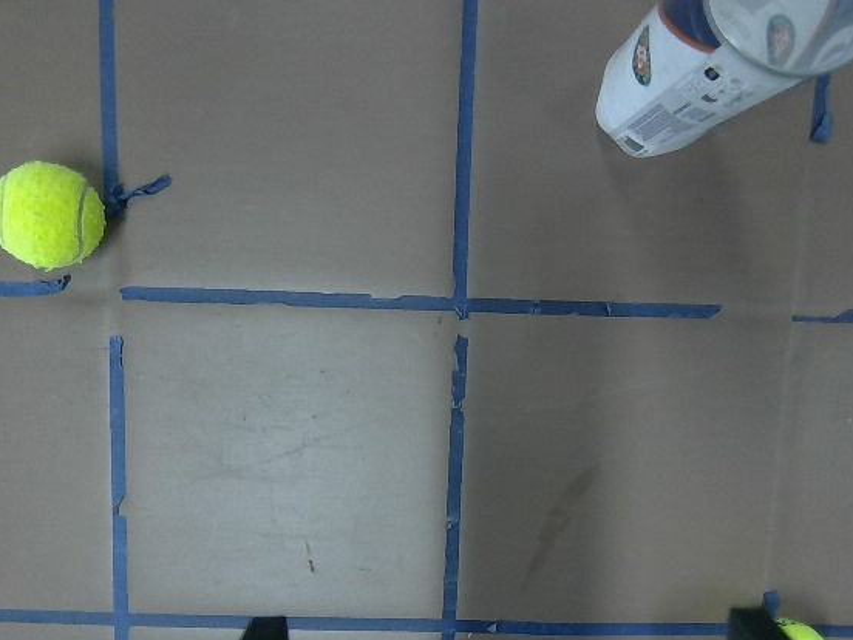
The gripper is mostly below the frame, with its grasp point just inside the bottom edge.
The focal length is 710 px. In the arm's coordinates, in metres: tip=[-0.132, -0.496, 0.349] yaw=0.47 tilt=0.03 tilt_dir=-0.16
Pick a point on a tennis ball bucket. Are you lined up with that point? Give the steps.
Tennis ball bucket: pixel (702, 61)
Spot straight below the gripper: (453, 393)
Error right in the picture ≈ 0.108 m
Error up in the picture ≈ 0.176 m
Picture right, in the arm's axes = (cos(yaw), sin(yaw)) = (cos(0.47), sin(0.47)) = (0.892, 0.453)
Picture up, in the arm's axes = (-sin(yaw), cos(yaw)) = (-0.453, 0.892)
Move = error right × picture right + error up × picture up = 0.108 × (0.892, 0.453) + 0.176 × (-0.453, 0.892) = (0.017, 0.206) m
Target = tip + move = (-0.132, -0.496) + (0.017, 0.206) = (-0.115, -0.290) m
Length of the move = √(0.017² + 0.206²) = 0.207 m
Lined up (within 0.02 m)? 0.207 ≥ 0.02, so no
